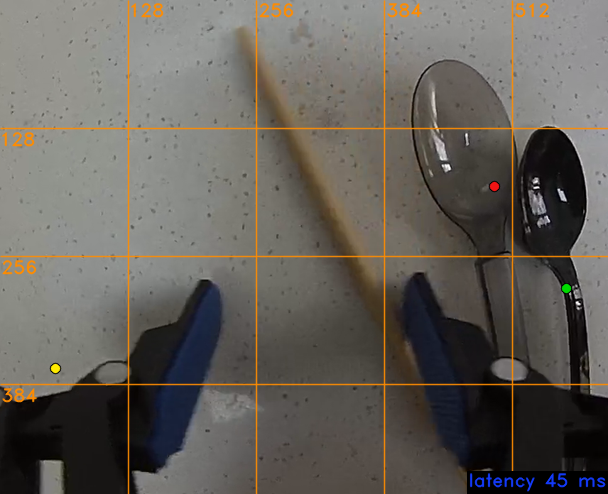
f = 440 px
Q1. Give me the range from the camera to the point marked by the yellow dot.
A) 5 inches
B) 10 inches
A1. A

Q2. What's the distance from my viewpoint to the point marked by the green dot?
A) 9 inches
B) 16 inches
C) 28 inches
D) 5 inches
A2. D

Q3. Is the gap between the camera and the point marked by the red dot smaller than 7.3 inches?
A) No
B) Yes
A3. B

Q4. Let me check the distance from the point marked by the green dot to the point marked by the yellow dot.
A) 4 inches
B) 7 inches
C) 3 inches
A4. B

